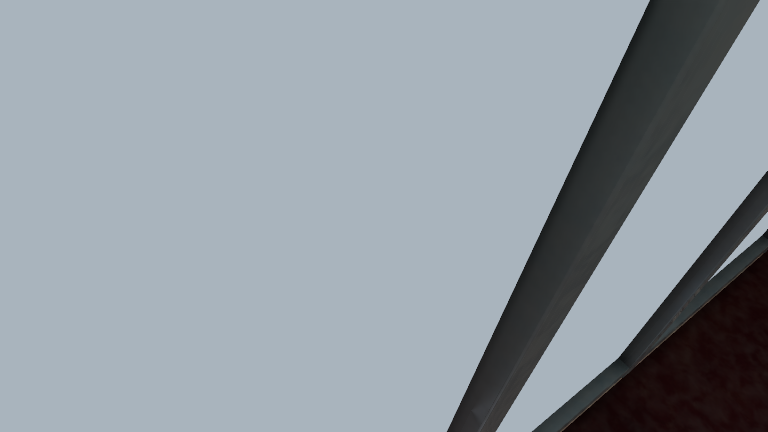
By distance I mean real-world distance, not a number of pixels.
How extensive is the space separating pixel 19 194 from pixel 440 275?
215 mm

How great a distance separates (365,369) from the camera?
0.336 meters

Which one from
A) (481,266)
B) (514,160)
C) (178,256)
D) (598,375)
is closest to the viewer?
(178,256)

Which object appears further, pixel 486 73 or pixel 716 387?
pixel 716 387

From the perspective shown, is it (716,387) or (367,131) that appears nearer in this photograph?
(367,131)

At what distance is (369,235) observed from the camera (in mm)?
241

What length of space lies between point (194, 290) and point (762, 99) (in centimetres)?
51.0

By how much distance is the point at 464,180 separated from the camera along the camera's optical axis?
0.262 meters

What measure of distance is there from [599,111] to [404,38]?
16.1 centimetres

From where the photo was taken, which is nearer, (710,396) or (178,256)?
(178,256)

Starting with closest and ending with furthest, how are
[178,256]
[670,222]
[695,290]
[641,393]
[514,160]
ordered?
[178,256], [514,160], [670,222], [695,290], [641,393]

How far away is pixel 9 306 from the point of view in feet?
0.491

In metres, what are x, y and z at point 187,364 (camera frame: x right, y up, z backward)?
(-0.068, -0.052, -0.218)

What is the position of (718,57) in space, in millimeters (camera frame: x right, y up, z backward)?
(148, 70, -278)

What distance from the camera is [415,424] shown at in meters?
0.491

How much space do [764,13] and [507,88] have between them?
0.782ft

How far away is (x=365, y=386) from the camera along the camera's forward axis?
354mm

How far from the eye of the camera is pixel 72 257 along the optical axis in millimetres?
152

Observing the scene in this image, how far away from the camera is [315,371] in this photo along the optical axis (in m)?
0.294

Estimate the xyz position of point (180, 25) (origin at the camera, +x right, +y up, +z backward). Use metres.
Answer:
(-0.042, 0.039, -0.130)

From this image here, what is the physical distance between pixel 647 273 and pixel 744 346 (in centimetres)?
139.9

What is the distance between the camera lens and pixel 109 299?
17.1 centimetres

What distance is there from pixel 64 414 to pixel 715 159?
0.548 meters
